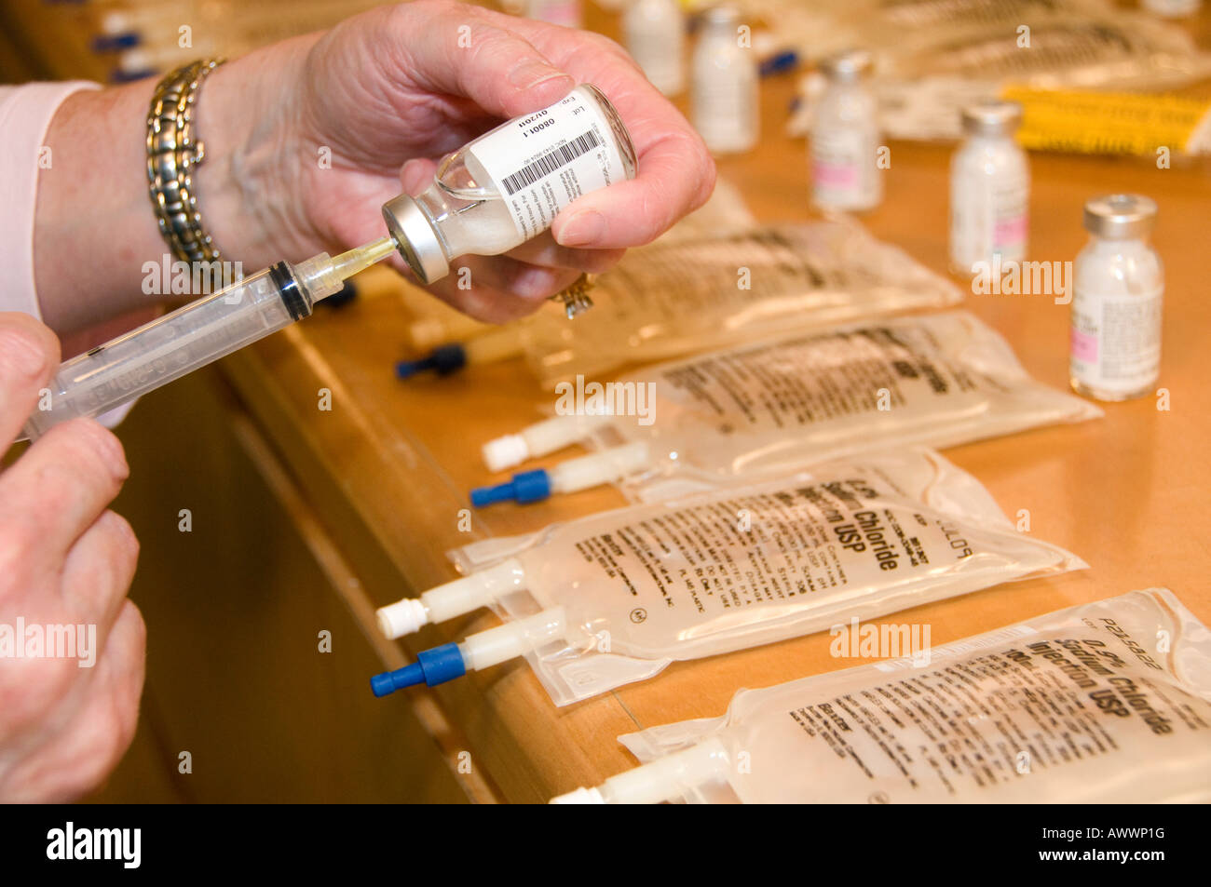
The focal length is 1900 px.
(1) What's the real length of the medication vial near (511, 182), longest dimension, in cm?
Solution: It measures roughly 5.7 cm.
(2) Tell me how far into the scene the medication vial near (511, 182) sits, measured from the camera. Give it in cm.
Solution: The camera is 42.2 cm from the medication vial near (511, 182).
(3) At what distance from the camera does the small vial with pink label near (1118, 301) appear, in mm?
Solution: The small vial with pink label near (1118, 301) sits about 487 mm away.
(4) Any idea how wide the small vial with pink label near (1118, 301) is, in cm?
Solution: My estimate is 2.2 cm.
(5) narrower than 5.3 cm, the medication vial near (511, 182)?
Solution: yes
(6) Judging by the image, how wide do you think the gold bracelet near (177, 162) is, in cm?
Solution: 1.6 cm
